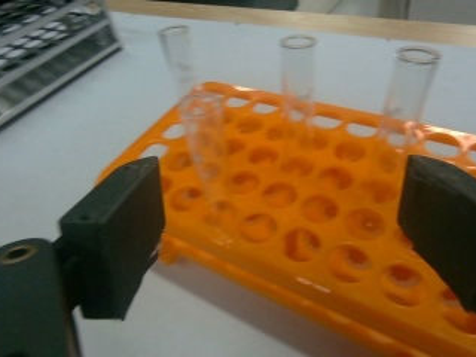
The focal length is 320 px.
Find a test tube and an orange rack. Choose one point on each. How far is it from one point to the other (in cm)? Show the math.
Test tube: at (174, 36), depth ≈ 16.9 cm
Orange rack: at (314, 247), depth ≈ 15.0 cm
Gap in the image plane ≈ 12.7 cm
Depth gap = 16.9 − 15.0 = 1.9 cm
Distance = √(gap in the image plane² + depth gap²) = √(12.7² + 1.9²) = 12.8 cm
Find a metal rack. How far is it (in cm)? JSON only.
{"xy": [21, 48], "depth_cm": 33.9}
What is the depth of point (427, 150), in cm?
18.4
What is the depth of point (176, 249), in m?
0.190
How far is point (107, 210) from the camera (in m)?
0.070
